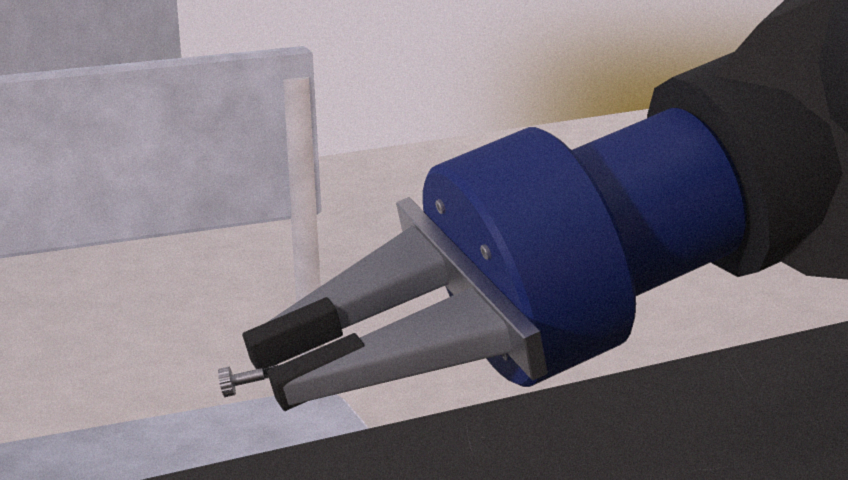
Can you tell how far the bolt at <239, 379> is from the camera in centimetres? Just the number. 49.8
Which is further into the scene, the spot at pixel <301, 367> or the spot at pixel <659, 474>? spot at pixel <659, 474>
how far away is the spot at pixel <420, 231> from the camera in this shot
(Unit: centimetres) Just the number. 53.8
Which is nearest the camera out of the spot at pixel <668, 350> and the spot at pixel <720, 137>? spot at pixel <720, 137>
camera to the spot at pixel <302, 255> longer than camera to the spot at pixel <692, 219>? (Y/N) Y.
